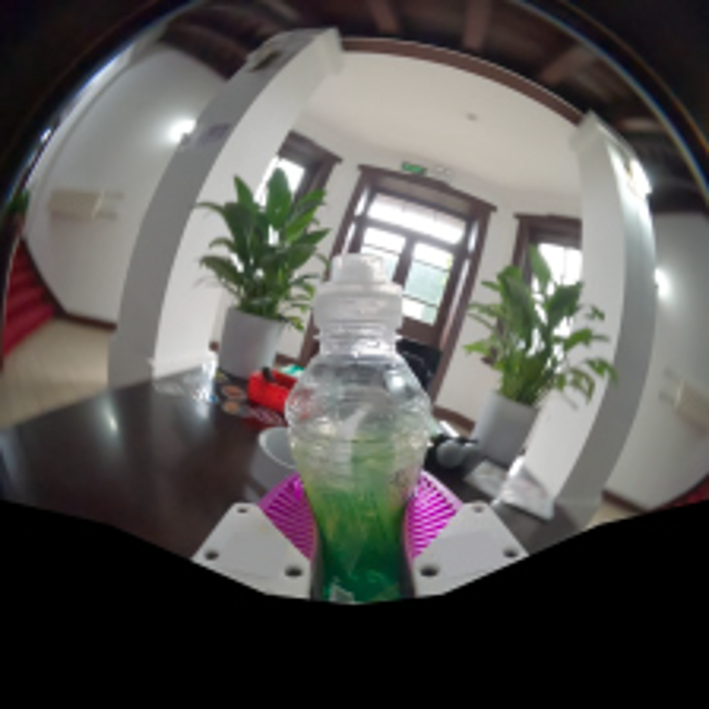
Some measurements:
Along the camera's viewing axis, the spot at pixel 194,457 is 11.7 inches out.
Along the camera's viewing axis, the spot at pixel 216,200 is 43.0 inches out.
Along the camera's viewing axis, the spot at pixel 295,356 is 137.7 inches out.
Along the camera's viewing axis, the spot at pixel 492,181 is 108.1 inches out.
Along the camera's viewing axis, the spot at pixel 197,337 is 55.8 inches out.
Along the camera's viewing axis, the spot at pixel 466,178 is 114.9 inches out.
